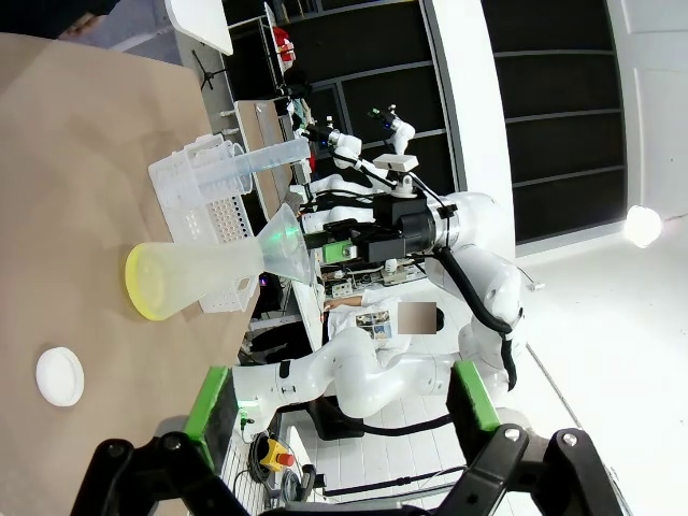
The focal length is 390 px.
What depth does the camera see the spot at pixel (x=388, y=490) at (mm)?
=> 2385 mm or so.
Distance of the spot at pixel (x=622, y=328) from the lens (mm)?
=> I'd estimate 3277 mm.
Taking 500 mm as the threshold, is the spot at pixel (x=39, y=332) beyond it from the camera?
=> no
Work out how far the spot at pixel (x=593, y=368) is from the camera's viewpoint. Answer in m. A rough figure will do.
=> Around 2.99 m.
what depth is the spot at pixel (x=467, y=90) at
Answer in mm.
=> 4002 mm.
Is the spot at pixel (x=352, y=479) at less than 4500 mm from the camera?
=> yes
